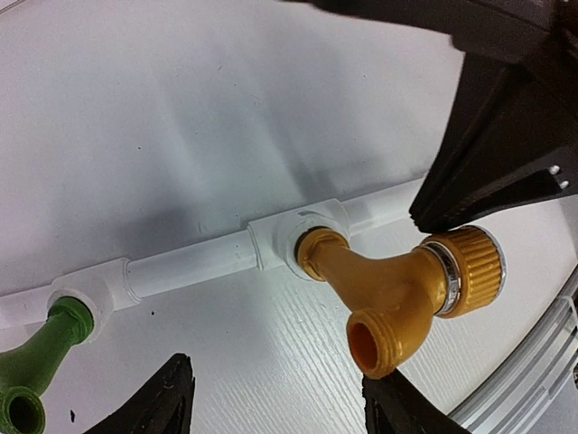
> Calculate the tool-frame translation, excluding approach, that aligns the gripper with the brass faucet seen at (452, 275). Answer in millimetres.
It's 63 mm right and 23 mm up.
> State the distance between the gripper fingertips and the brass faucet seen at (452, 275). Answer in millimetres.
70 mm in a straight line.
